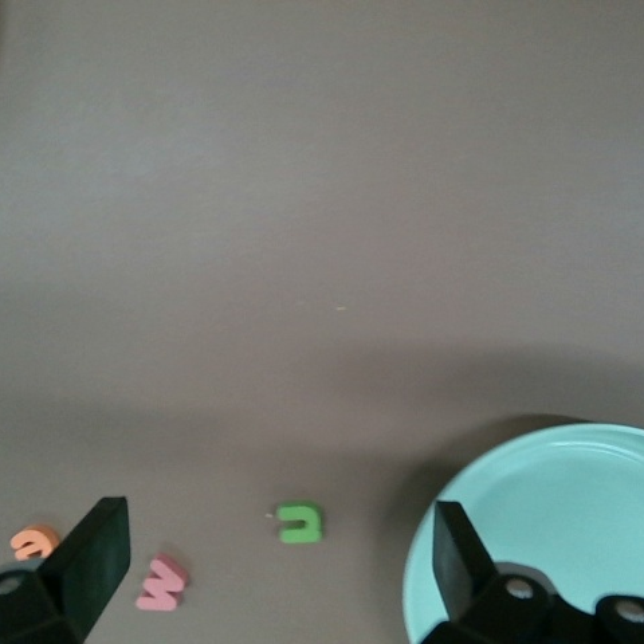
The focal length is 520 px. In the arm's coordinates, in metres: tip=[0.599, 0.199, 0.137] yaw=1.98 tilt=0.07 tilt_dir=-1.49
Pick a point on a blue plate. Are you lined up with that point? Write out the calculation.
Blue plate: at (613, 509)
Spot straight below the gripper: (315, 403)
Error right in the image ≈ 0.171 m
Error up in the image ≈ -0.061 m
Image right, in the arm's axes = (cos(yaw), sin(yaw)) = (cos(1.98), sin(1.98)) = (-0.398, 0.917)
Image up, in the arm's axes = (-sin(yaw), cos(yaw)) = (-0.917, -0.398)
Move = error right · image right + error up · image up = 0.171 · (-0.398, 0.917) + (-0.061) · (-0.917, -0.398) = (-0.012, 0.181) m
New position = tip + move = (0.599, 0.199) + (-0.012, 0.181) = (0.587, 0.380) m
Length of the move = √((-0.012)² + 0.181²) = 0.181 m
Lined up (within 0.02 m)? 0.181 ≥ 0.02, so no
